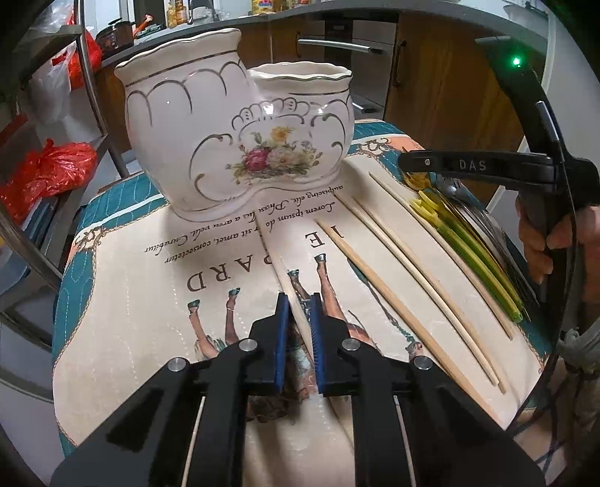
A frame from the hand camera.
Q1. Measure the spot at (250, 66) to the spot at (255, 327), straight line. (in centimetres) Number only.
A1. 159.3

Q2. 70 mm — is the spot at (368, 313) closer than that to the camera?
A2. No.

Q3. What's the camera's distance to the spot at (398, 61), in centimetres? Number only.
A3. 43.0

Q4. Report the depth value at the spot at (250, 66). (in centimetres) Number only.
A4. 112.3

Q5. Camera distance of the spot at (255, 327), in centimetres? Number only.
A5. 9.4

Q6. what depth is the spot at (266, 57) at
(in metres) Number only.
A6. 1.108

